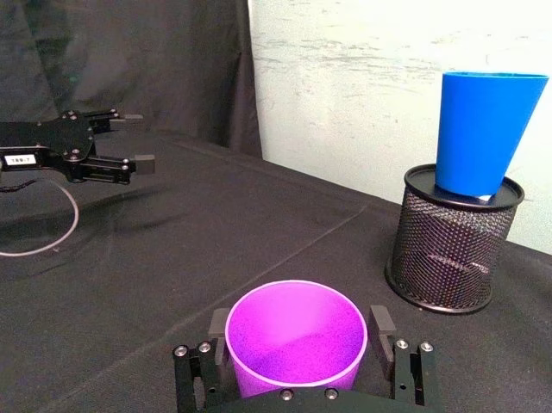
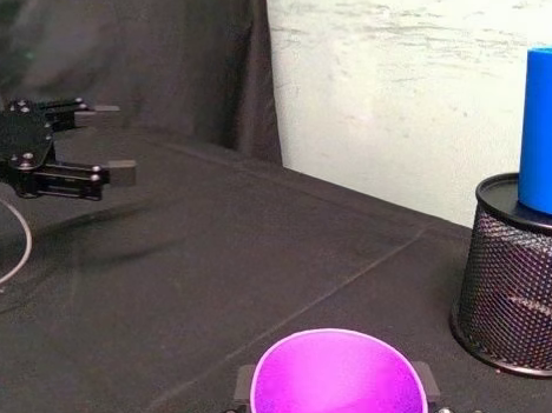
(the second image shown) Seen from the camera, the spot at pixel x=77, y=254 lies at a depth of 16.2 inches.
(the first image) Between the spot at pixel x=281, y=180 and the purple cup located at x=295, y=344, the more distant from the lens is the spot at pixel x=281, y=180.
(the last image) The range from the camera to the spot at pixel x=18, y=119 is 13.5 inches.
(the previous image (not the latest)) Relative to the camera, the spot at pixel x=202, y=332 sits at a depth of 9.9 inches.
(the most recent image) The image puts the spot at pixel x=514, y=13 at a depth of 23.8 inches.
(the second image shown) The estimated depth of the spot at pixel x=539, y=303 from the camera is 9.5 inches.
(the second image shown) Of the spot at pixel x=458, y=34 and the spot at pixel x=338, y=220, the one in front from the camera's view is the spot at pixel x=338, y=220.
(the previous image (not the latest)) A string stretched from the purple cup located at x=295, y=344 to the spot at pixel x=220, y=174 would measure 16.3 inches.
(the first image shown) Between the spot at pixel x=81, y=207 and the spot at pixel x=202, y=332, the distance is 11.6 inches.
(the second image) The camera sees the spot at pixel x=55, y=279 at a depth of 14.7 inches.
